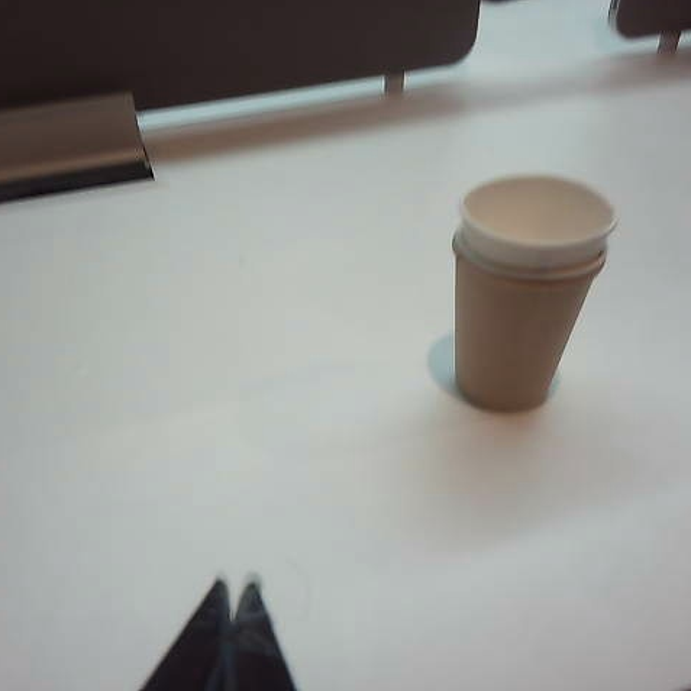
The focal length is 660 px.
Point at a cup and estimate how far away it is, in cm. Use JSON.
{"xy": [509, 252], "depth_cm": 30.8}
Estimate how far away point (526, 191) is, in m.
0.36
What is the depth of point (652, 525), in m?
0.32
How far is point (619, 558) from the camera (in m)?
0.30
